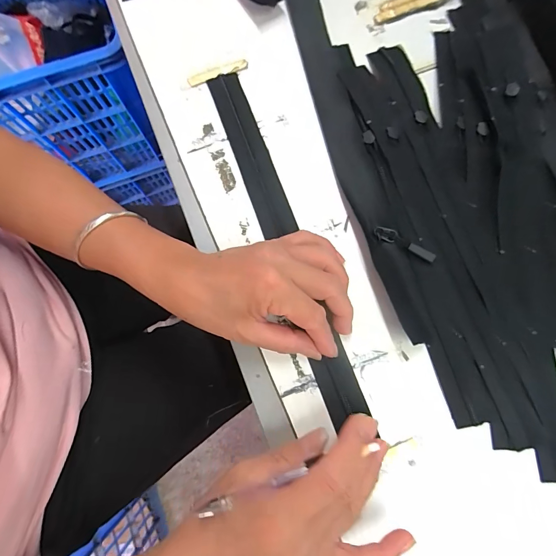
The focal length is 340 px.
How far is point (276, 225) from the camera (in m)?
0.294
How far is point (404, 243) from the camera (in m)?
0.282
